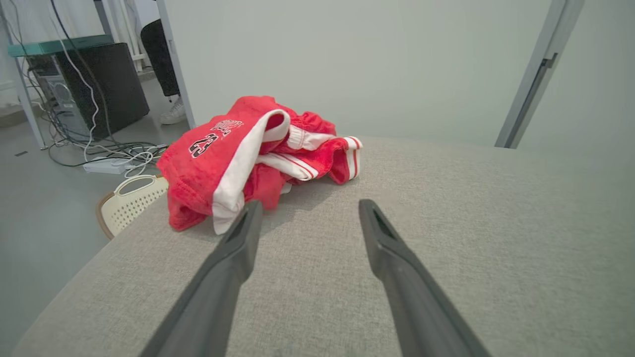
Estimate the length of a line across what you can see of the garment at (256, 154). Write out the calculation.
Real size ≈ 18.4 cm
Edge pixels: (167, 192), (332, 123)
Size in the image = √((332 − 167)² + (192 − 123)²) = 179 px
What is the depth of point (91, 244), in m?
0.697
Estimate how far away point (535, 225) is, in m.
0.239
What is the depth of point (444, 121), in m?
0.684
